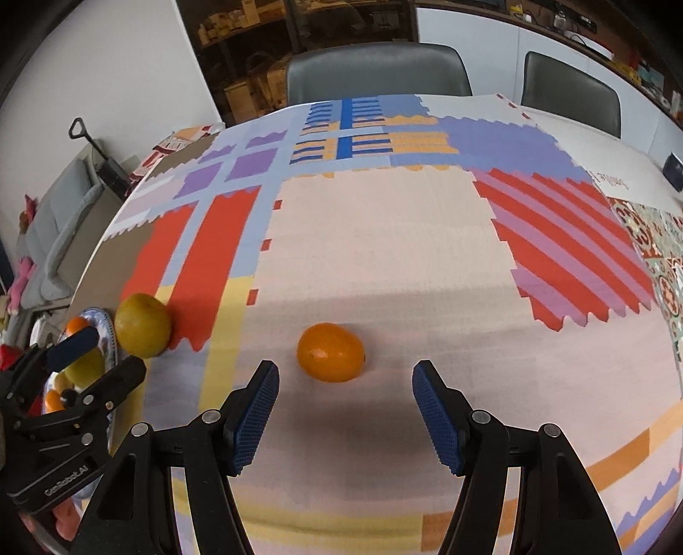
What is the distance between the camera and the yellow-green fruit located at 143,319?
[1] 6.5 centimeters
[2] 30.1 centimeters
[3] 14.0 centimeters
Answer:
3
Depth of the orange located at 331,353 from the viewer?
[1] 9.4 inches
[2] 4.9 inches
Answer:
2
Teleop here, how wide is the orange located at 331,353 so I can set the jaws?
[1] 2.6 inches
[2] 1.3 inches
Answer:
2
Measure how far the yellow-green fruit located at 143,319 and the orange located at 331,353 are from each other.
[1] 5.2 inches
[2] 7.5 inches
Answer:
1
